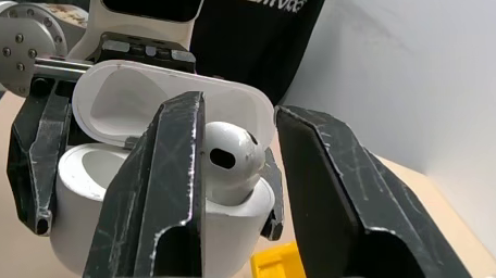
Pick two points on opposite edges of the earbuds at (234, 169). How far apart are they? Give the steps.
Real size ≈ 2.0 cm
Edges: (233, 206), (236, 126)
Apparent size = √((236 - 233)² + (206 - 126)²) = 80 px
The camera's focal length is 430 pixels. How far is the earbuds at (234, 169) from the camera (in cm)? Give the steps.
Depth = focal length × real size / apparent size = 430 × 2.0 / 80 = 10.8 cm
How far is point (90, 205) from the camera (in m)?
0.094
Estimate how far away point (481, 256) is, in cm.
66.1
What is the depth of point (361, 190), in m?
0.066
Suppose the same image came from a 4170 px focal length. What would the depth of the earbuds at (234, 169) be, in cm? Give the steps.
Depth = focal length × real size / apparent size = 4170 × 2.0 / 80 = 104.2 cm
